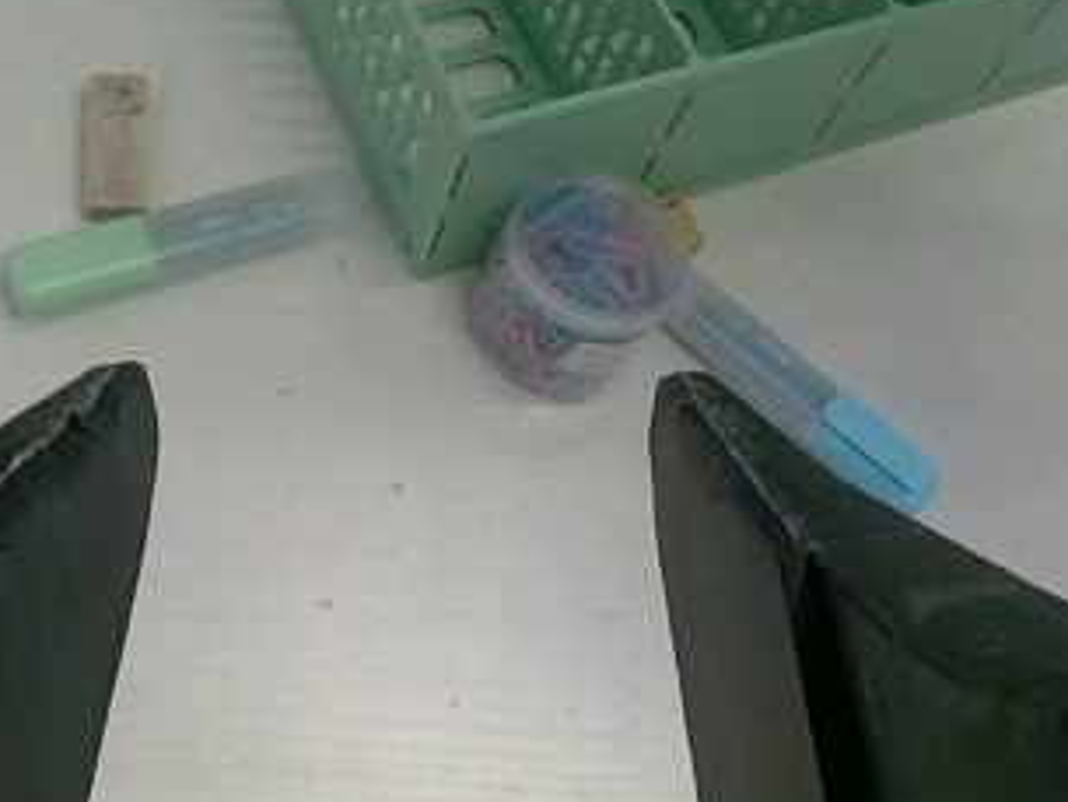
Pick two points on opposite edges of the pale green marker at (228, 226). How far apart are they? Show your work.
Actual span ≈ 12.6 cm
Edges: (4, 290), (362, 189)
Span in the image = √((362 - 4)² + (290 - 189)²) = 372 px
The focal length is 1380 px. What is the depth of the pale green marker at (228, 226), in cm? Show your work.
Depth = focal length · actual span / span in the image = 1380 · 12.6 / 372 = 46.7 cm
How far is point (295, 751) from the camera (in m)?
0.39
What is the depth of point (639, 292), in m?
0.44
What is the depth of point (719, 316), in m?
0.47
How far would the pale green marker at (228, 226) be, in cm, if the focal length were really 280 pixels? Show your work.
Depth = focal length · actual span / span in the image = 280 · 12.6 / 372 = 9.5 cm
